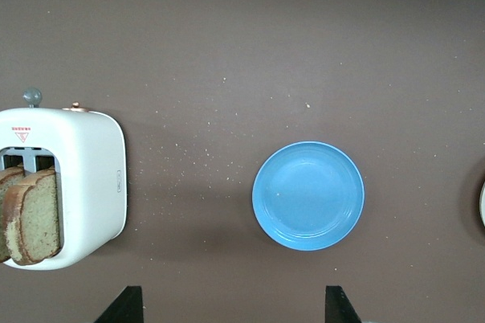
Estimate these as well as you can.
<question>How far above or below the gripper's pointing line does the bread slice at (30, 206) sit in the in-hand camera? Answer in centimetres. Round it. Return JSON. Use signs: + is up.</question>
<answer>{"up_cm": 1}</answer>
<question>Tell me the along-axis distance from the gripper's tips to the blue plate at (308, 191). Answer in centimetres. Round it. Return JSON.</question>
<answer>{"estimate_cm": 41}</answer>
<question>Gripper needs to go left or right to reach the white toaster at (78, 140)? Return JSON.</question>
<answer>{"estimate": "left"}</answer>
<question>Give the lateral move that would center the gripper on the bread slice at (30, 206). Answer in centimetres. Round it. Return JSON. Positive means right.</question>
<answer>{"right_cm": -25}</answer>
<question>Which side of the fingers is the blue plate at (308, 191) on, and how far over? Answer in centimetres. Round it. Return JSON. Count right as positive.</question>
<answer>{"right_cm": 11}</answer>
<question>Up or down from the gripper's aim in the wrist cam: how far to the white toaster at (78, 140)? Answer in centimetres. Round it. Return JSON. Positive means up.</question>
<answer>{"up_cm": 9}</answer>
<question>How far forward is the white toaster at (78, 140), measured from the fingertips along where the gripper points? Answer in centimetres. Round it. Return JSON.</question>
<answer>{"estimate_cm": 26}</answer>
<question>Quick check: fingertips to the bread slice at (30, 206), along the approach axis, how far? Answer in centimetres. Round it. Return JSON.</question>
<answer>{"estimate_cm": 19}</answer>
